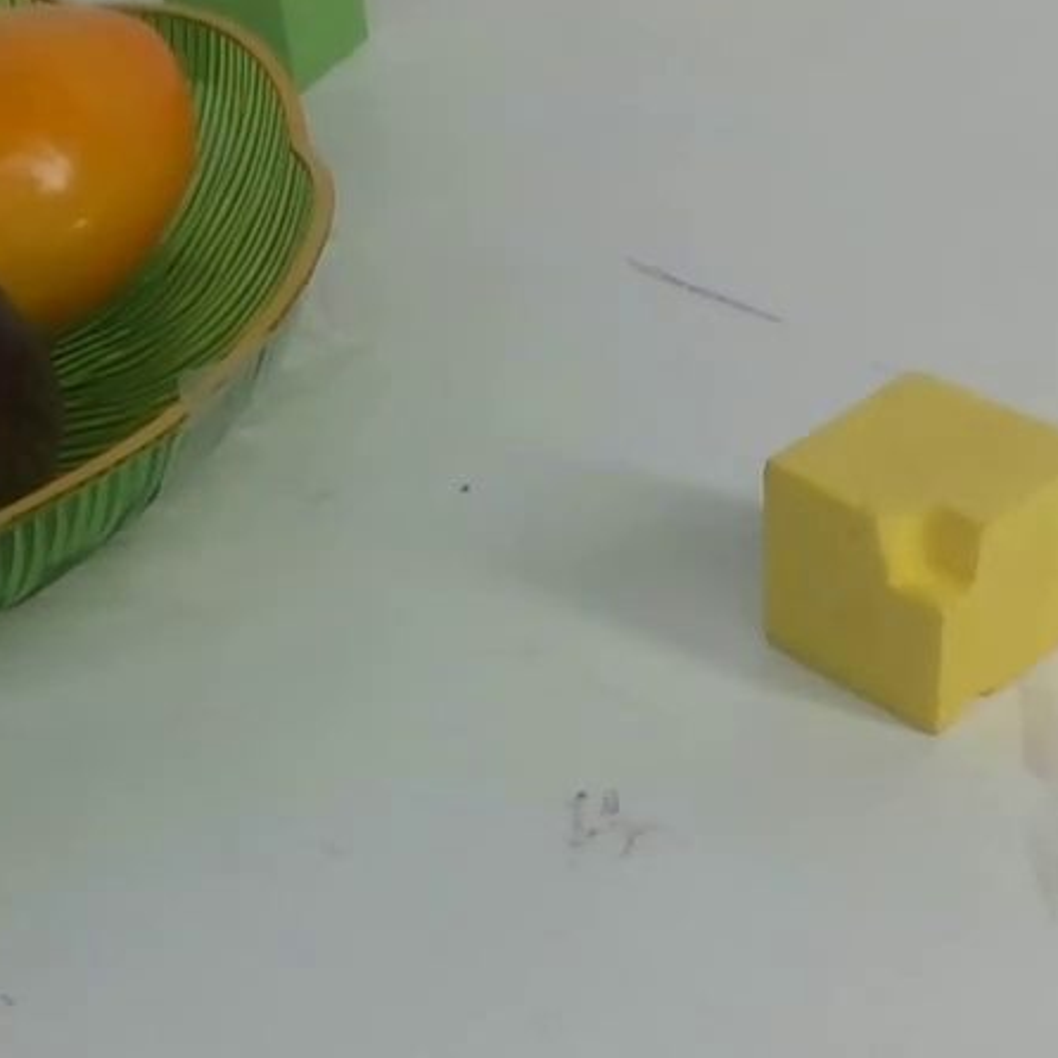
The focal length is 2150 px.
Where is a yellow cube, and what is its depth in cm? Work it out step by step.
Position in the image: (931, 544)
Edge pixels: (862, 697), (983, 397)
Size in the image = sqrt((983 - 862)^2 + (697 - 397)^2) = 323 px
True size ≈ 4.7 cm
Distance from the camera = focal length * true size / size in the image = 2150 * 4.7 / 323 = 31.3 cm
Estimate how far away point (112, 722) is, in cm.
34.8
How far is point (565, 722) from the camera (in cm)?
33.4
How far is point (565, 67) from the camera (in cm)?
50.2
